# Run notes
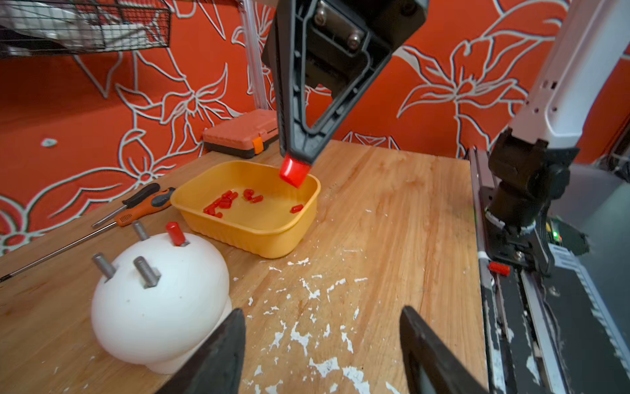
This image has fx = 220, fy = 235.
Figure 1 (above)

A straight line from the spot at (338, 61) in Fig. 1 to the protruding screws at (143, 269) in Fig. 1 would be 214 millimetres long.
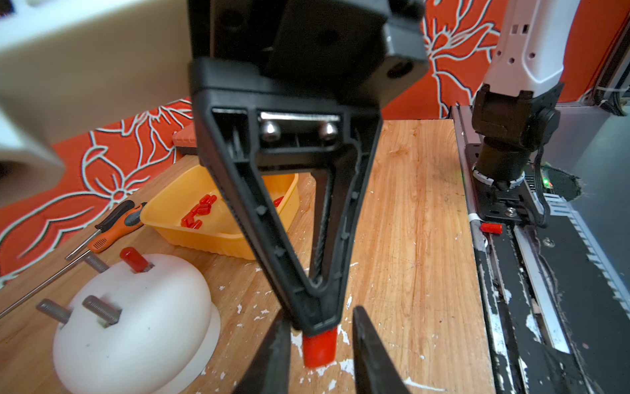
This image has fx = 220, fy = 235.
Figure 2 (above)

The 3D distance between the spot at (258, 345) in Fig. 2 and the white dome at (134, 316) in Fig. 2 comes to 123 millimetres.
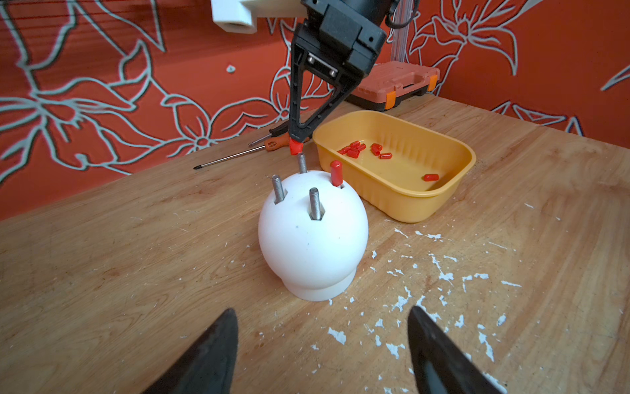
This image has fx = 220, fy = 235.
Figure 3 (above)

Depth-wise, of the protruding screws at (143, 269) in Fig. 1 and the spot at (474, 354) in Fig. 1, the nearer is the protruding screws at (143, 269) in Fig. 1.
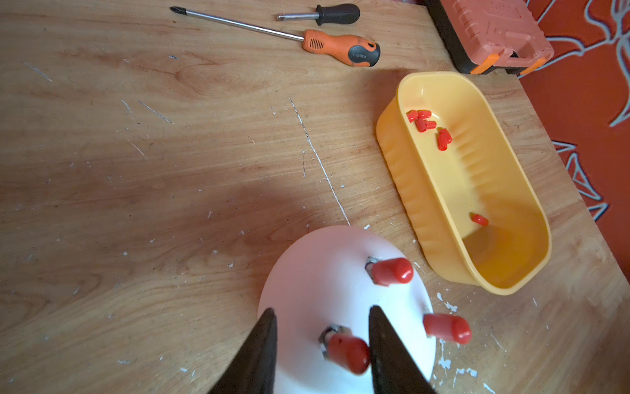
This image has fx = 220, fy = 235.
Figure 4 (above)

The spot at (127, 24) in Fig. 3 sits 388 millimetres from the camera.
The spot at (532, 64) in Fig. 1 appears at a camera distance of 493 millimetres.
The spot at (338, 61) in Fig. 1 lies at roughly 143 millimetres from the camera.
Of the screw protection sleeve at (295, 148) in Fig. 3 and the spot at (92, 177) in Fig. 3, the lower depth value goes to the screw protection sleeve at (295, 148) in Fig. 3.
